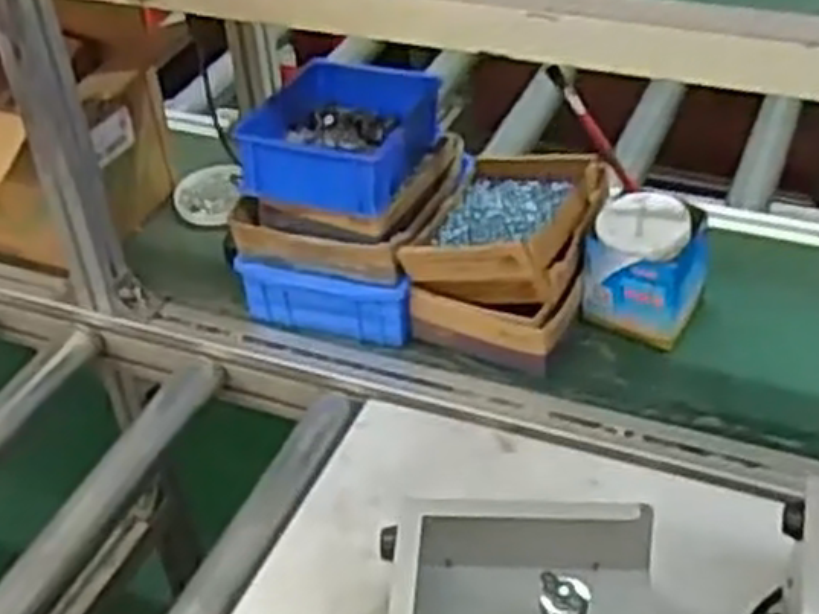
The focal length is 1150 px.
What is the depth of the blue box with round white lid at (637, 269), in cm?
109.4
